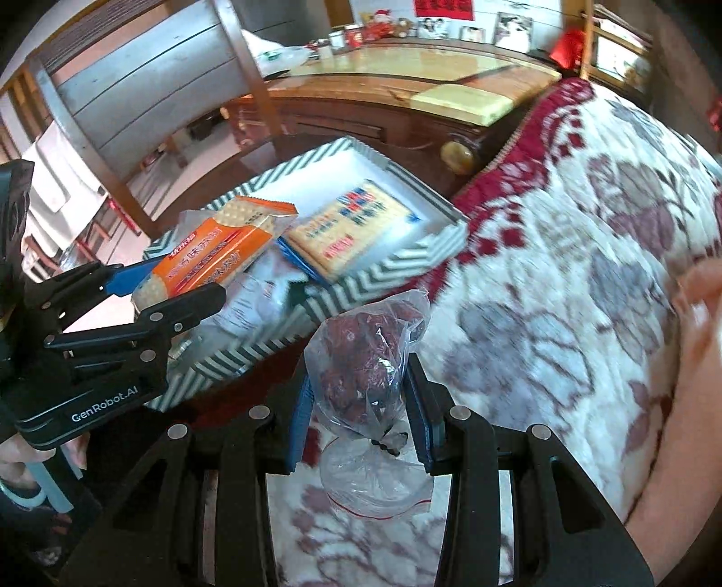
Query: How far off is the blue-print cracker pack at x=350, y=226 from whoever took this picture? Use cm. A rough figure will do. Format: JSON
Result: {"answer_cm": 23}
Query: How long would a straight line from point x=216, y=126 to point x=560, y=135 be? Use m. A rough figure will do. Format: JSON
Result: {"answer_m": 2.61}
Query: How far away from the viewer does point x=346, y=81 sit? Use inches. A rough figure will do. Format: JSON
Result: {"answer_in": 23}
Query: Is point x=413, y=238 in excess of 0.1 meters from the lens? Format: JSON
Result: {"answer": true}
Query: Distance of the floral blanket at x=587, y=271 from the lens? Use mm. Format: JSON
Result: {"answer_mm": 209}
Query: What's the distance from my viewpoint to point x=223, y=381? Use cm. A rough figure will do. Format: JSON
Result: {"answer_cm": 21}
